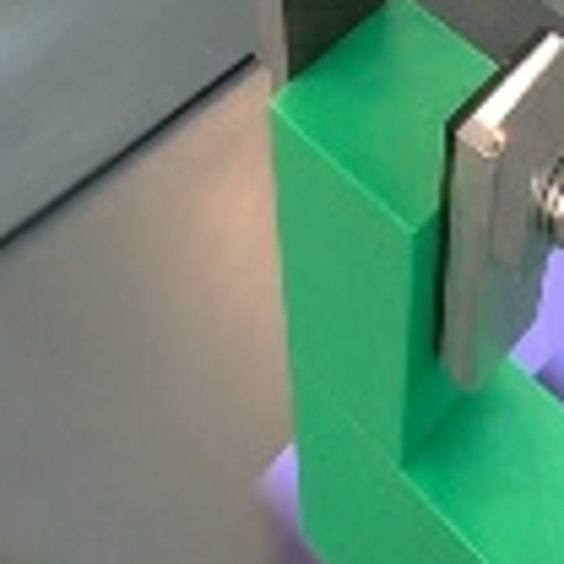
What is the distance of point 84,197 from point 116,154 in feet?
0.106

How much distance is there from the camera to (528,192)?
0.374ft

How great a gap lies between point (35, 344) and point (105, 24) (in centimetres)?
17.5

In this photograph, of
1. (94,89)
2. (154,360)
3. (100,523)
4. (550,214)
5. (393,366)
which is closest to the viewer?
(550,214)

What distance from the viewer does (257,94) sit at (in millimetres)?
618

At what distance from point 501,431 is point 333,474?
4.1cm

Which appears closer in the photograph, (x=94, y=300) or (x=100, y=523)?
(x=100, y=523)

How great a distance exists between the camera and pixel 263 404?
18.96 inches

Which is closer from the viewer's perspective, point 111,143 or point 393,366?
point 393,366

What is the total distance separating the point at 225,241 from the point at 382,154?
0.421 metres

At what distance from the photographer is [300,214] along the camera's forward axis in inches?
5.70

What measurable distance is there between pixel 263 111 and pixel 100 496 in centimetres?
24.6

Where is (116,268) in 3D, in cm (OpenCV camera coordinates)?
(-10.2, -0.5, 54.2)

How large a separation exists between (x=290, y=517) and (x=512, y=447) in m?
0.235

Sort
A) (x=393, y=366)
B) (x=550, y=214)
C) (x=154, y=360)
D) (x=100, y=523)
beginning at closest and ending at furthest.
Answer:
(x=550, y=214) → (x=393, y=366) → (x=100, y=523) → (x=154, y=360)

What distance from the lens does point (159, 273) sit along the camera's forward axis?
53.7cm

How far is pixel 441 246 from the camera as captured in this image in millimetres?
131

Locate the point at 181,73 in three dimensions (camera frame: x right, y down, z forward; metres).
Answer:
(-0.068, -0.106, 0.612)

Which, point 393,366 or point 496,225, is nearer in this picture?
point 496,225

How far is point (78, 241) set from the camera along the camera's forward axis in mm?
556

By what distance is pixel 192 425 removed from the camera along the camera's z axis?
47.7 cm

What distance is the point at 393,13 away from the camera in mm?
146

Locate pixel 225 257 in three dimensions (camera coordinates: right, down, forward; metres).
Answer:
(-0.035, -0.010, 0.540)
